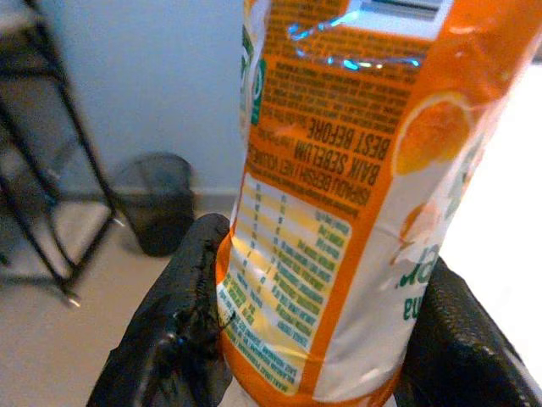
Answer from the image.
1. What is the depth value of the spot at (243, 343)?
~2.5in.
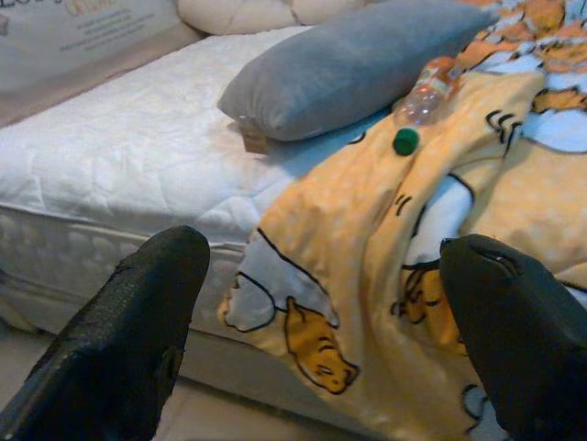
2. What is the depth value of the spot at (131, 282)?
~2.7in.
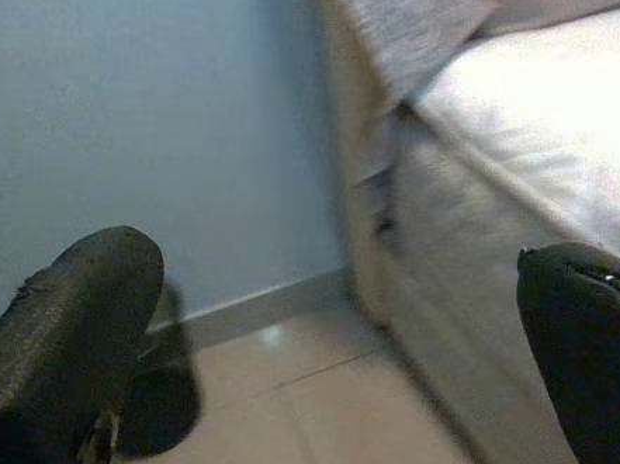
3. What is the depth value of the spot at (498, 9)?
~35.3in.
